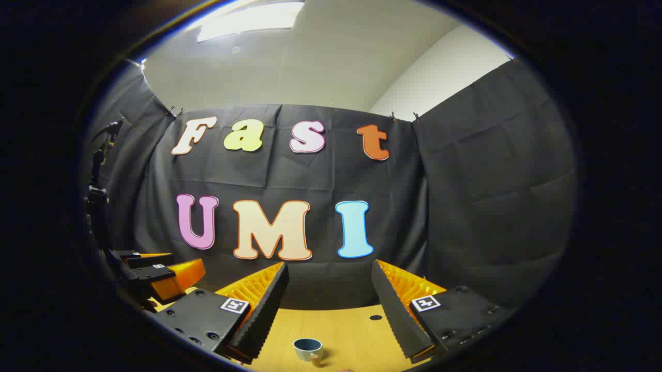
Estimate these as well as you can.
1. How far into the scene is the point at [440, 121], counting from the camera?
84.9 centimeters.
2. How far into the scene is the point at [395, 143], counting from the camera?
100.6 centimeters.
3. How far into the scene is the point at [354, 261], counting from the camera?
70.0 centimeters.
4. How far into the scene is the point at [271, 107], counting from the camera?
87.5 centimeters.
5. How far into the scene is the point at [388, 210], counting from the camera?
82.3 centimeters.
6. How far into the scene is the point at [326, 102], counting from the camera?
203.1 centimeters.
